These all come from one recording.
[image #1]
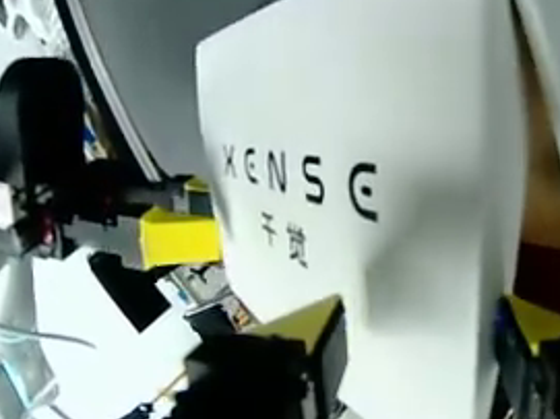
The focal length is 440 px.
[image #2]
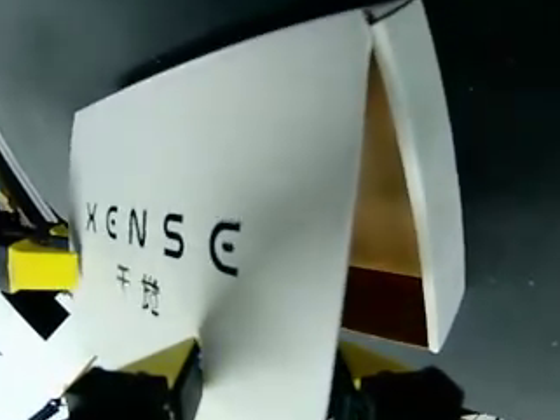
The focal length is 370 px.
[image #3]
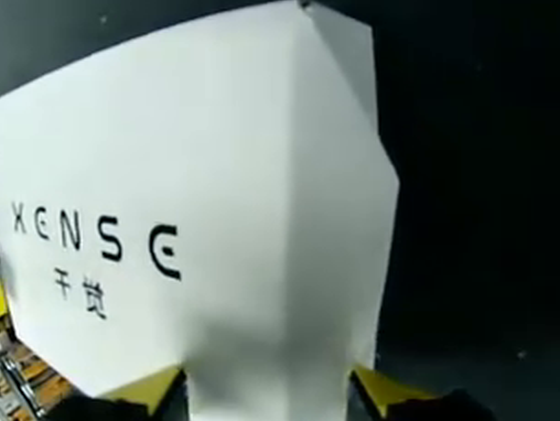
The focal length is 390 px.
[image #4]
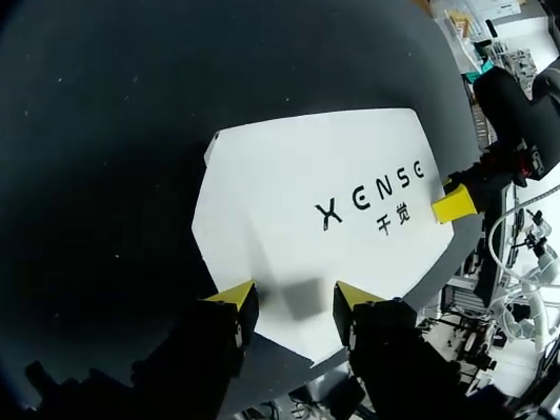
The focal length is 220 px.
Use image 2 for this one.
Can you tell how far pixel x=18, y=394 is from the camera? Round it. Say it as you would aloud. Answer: two hundred fifty-two centimetres
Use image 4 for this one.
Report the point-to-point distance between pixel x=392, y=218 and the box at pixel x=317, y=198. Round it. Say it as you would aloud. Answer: seven centimetres
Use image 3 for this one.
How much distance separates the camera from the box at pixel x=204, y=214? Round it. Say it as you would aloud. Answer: ten centimetres
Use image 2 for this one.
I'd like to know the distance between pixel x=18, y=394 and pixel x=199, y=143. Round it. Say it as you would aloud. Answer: three hundred ninety centimetres
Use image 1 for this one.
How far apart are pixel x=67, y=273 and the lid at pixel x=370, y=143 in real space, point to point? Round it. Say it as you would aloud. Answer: three hundred forty-two centimetres
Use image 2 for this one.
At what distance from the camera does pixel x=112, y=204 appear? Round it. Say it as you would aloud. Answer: sixteen centimetres
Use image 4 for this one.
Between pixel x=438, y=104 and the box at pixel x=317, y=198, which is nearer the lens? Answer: the box at pixel x=317, y=198
